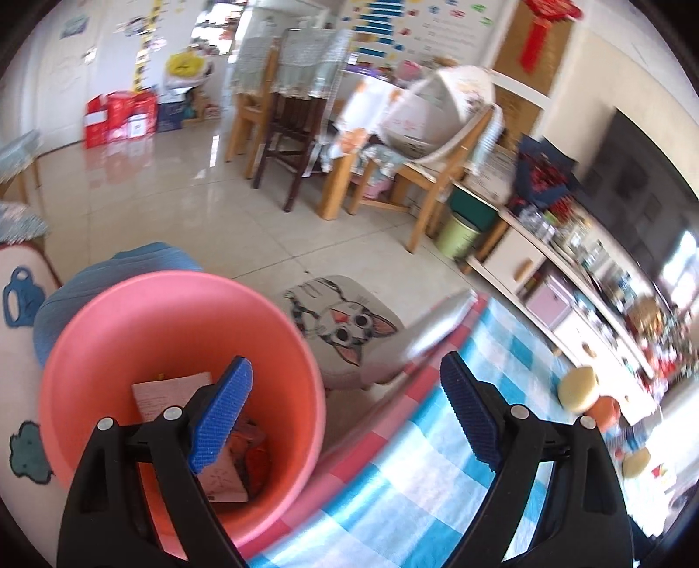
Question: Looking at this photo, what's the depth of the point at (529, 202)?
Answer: 44.2 inches

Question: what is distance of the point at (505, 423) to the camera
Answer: 2.5 inches

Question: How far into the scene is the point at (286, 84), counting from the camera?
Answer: 36.3 inches

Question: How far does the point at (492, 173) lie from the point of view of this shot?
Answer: 49.7 inches

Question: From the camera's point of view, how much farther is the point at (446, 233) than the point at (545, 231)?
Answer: 17.8 inches

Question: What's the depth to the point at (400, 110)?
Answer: 41.1 inches

